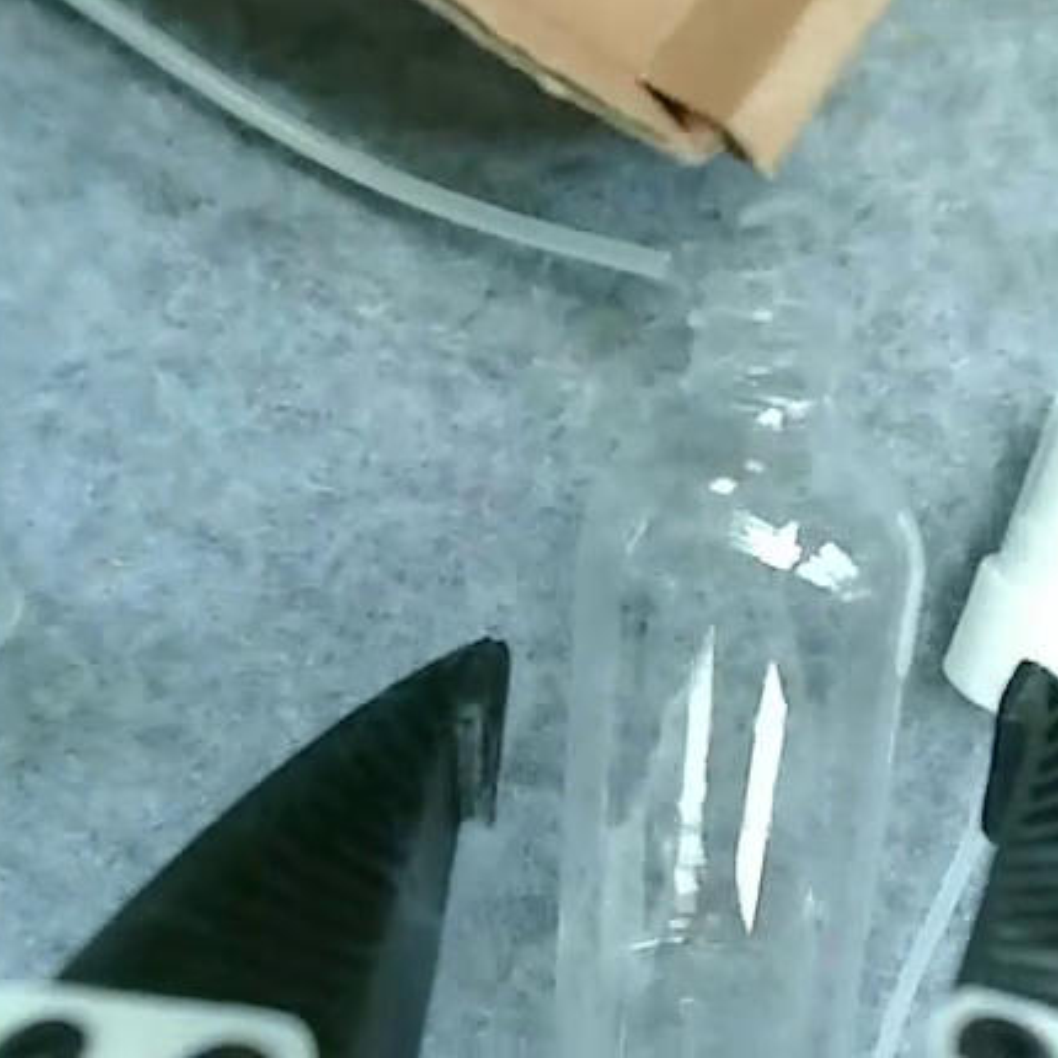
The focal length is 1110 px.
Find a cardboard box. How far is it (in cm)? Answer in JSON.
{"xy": [687, 6], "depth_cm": 13.1}
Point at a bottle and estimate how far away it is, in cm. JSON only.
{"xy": [749, 576], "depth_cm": 15.9}
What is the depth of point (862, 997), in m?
0.187
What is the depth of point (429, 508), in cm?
15.5
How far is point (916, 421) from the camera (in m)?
0.152
